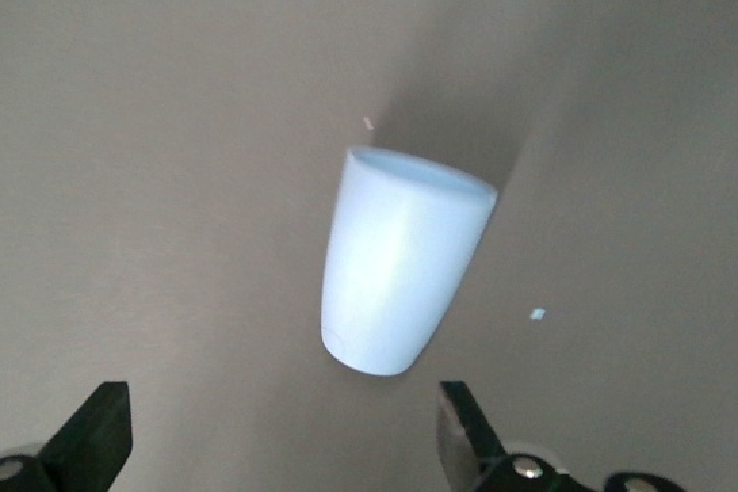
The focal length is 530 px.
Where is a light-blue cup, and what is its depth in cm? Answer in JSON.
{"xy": [410, 216], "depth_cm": 23.6}
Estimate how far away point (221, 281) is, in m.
0.33
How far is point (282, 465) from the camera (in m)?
0.35
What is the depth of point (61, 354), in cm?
34.7
